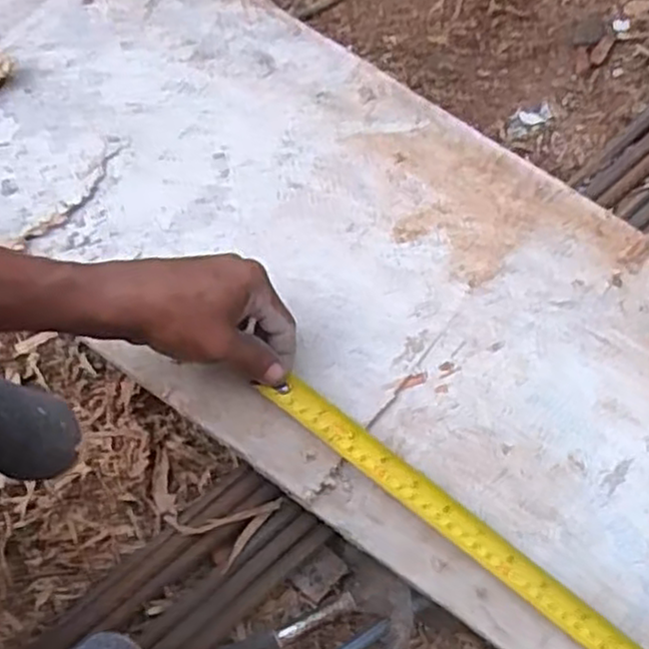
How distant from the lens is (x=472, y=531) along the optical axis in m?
0.451

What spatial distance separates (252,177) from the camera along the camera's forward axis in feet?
1.895

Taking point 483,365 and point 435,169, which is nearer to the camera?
point 483,365

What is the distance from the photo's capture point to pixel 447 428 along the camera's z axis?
19.55 inches

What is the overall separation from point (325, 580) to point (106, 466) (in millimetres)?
188

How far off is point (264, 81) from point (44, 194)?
188mm

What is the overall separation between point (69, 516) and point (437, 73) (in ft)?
1.581

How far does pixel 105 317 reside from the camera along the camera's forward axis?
0.409 meters

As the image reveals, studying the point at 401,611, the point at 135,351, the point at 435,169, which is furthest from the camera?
the point at 435,169

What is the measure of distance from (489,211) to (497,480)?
0.200 m

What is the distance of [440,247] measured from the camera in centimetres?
55.6

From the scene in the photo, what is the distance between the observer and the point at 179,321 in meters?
0.422

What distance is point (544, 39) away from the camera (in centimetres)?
71.6

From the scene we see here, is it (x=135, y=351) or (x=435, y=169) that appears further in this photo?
(x=435, y=169)

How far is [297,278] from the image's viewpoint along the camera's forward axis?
545mm

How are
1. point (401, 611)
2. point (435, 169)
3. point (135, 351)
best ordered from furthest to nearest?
point (435, 169), point (135, 351), point (401, 611)

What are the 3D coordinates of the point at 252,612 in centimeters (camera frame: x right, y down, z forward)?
(-5.0, 20.4, 49.3)

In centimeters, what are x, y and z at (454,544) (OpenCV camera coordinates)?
(8.2, 14.0, 45.1)

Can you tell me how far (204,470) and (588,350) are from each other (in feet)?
0.942

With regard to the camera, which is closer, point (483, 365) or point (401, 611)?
point (401, 611)

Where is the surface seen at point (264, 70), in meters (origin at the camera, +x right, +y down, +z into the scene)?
(-0.045, -0.183, 0.623)

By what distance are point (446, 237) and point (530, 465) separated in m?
0.176

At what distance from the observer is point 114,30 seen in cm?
63.6
